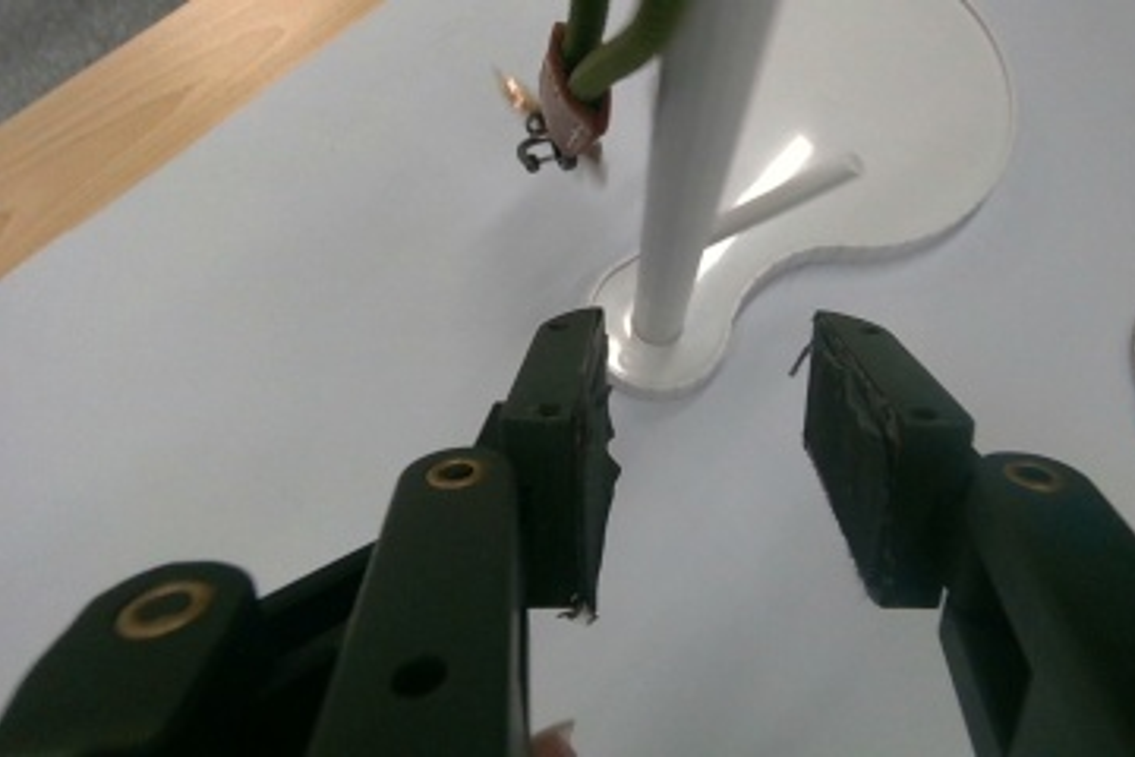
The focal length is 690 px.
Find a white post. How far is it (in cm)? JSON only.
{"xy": [714, 55], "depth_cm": 11.9}
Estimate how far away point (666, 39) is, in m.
0.119
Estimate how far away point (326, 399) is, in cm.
26.5
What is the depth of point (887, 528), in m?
0.082
